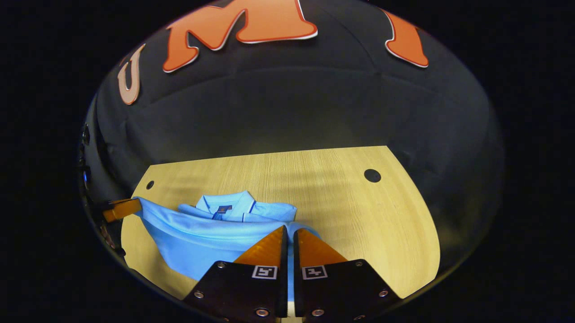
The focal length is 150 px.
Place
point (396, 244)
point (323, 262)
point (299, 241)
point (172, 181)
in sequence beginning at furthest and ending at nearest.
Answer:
point (172, 181)
point (396, 244)
point (299, 241)
point (323, 262)

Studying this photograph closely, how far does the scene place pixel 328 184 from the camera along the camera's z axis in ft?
1.16

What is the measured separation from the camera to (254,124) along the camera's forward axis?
0.36 meters

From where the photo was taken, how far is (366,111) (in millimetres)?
320

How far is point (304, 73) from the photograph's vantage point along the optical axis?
0.24 m

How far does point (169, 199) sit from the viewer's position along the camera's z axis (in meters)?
0.34

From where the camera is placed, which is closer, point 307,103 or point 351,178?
point 307,103

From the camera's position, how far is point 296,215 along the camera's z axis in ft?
0.96

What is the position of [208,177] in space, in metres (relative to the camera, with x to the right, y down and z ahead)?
(-0.256, 0.045, 0.408)

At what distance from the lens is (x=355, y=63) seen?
0.20 m

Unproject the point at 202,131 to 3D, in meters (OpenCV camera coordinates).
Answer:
(-0.254, -0.114, 0.363)

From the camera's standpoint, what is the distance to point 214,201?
336mm

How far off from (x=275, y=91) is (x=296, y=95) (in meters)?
0.05

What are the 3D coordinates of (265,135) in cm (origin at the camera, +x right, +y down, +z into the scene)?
(-6.6, -9.7, 39.9)

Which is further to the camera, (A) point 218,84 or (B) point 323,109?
(B) point 323,109

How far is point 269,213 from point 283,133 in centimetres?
24.4

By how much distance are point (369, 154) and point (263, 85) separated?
39.4 centimetres

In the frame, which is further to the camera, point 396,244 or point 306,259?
point 396,244

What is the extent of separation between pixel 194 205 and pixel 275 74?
42.4 centimetres

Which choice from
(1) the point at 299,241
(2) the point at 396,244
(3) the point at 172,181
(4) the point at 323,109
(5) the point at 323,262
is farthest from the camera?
(3) the point at 172,181

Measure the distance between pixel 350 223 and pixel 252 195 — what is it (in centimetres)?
24.3

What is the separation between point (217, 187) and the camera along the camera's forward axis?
14.74 inches

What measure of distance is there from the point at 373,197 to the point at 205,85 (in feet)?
1.65
